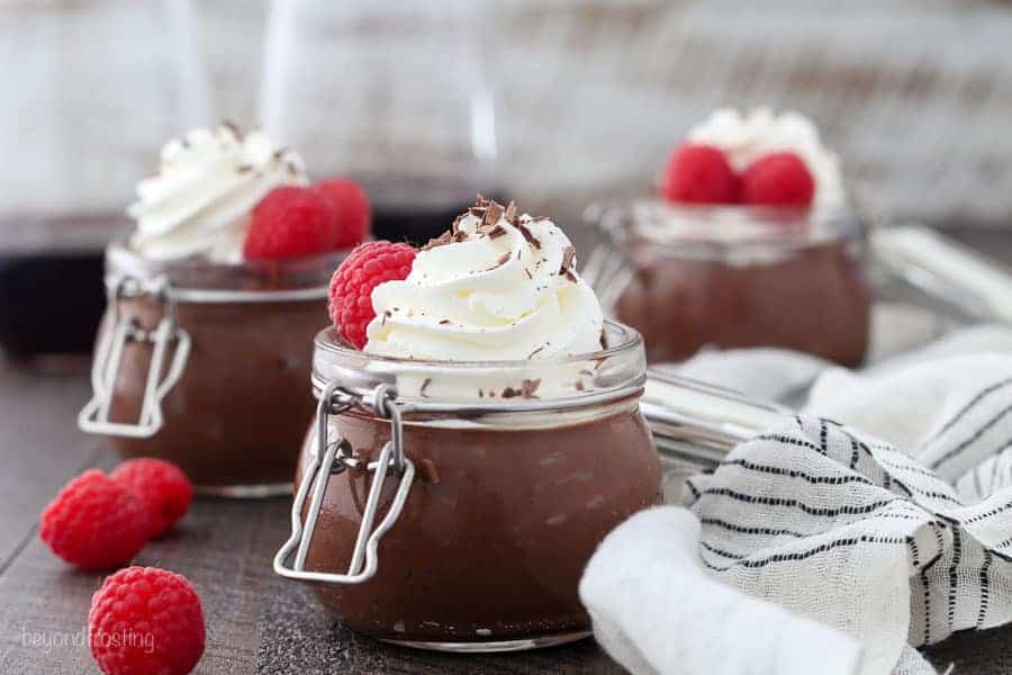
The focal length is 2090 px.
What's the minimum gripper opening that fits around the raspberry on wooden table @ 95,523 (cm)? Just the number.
2.3
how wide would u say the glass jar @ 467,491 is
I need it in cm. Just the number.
8.2
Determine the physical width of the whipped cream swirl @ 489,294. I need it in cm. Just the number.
4.5
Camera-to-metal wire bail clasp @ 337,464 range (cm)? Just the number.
44.5
